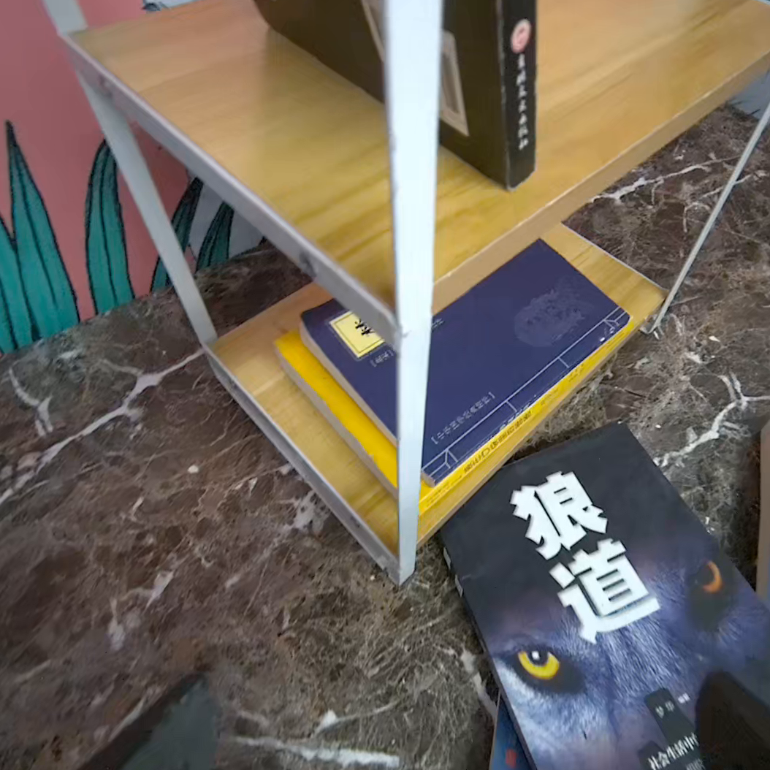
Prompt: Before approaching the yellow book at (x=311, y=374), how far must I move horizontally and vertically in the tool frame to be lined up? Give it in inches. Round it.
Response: 3 inches to the left / 1 inch down

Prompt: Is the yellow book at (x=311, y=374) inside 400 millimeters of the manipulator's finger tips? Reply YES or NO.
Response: YES

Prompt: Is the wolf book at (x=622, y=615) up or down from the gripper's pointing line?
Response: down

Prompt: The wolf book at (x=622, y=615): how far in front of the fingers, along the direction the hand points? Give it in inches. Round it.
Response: 5 inches

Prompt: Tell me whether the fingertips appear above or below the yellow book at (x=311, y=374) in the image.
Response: below

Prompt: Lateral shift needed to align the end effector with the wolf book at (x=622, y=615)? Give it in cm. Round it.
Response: 10 centimeters to the right

